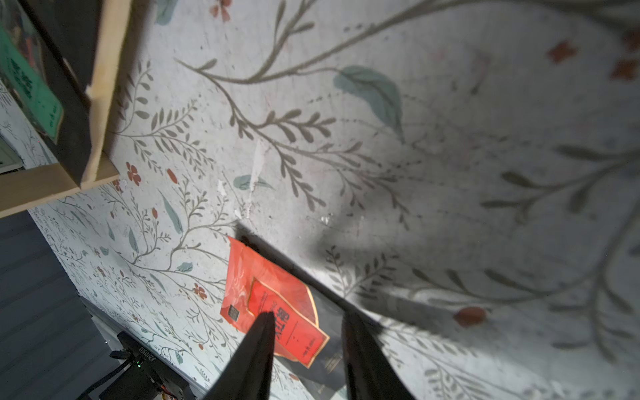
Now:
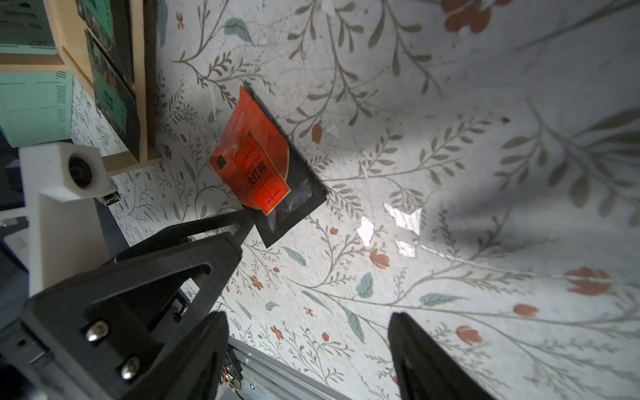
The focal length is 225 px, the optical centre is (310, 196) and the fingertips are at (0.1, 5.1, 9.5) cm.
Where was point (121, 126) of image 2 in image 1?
[47, 127]
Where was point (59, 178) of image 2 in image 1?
out of view
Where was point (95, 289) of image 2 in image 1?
out of view
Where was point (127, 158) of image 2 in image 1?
[57, 178]
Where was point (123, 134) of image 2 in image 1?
[52, 142]
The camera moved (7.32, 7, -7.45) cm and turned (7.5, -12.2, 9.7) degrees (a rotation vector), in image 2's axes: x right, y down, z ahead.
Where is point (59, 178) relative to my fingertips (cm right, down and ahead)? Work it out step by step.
Match in image 1: out of view, so can't triangulate
Depth ≈ 13.0 cm
Right of the camera = (x − centre x) × depth ÷ focal length = (59 − 310) × 13.0 ÷ 225 = -14.5 cm
Down from the camera = (y − centre y) × depth ÷ focal length = (178 − 196) × 13.0 ÷ 225 = -1.0 cm
From the fingertips = (right, down, depth) − fingertips = (-14.5, -1.0, 13.0) − (0.1, 5.1, 9.5) = (-14.6, -6.1, 3.5) cm
Would the fingertips close on that exact spot? no
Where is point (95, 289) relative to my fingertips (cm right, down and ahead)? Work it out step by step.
Match in image 1: out of view, so can't triangulate
Depth ≈ 10.1 cm
Right of the camera ≈ -9.7 cm
Down from the camera ≈ 3.9 cm
From the fingertips = (right, down, depth) − fingertips = (-9.7, 3.9, 10.1) − (0.1, 5.1, 9.5) = (-9.8, -1.2, 0.6) cm
Would the fingertips close on that exact spot? no
